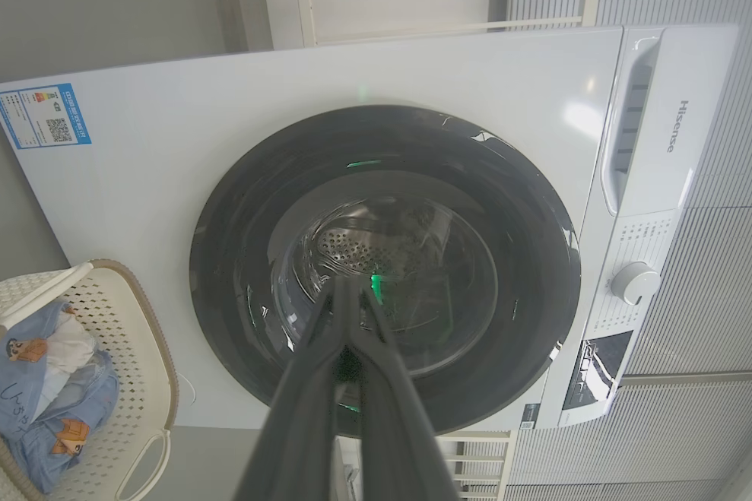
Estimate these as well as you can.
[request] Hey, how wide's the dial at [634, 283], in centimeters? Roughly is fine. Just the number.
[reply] 6
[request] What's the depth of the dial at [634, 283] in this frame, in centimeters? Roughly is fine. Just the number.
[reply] 48
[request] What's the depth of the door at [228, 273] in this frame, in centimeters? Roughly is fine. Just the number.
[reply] 45
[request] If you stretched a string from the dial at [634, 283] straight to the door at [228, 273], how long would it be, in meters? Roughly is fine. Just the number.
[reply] 0.52
